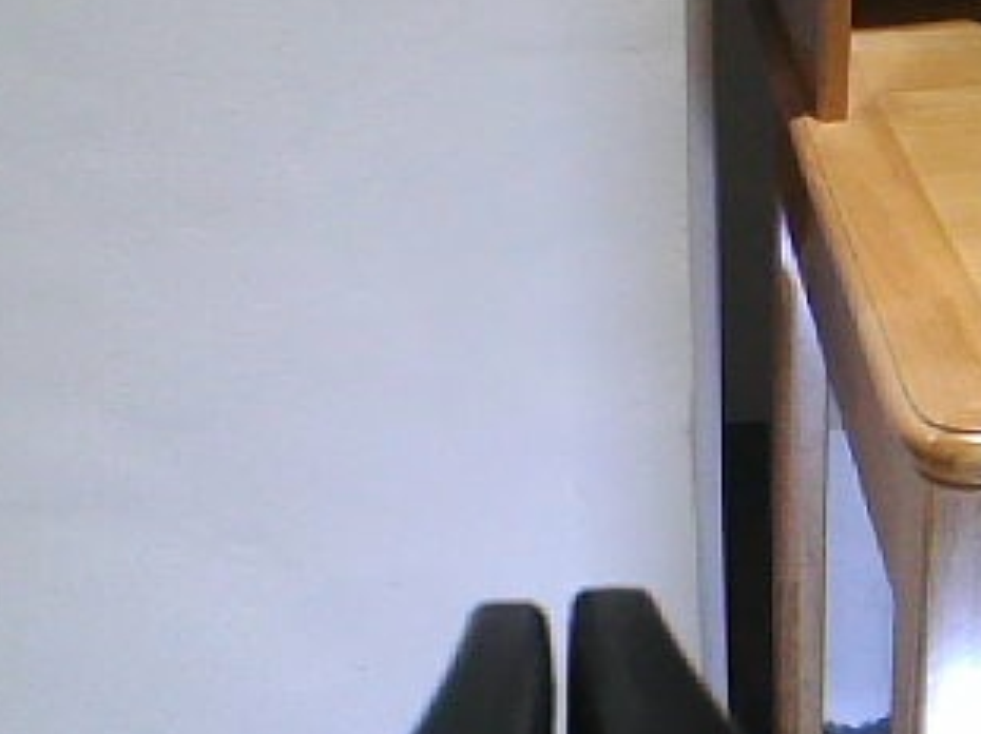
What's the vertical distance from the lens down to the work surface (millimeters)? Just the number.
293

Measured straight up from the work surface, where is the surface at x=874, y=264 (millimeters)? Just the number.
0

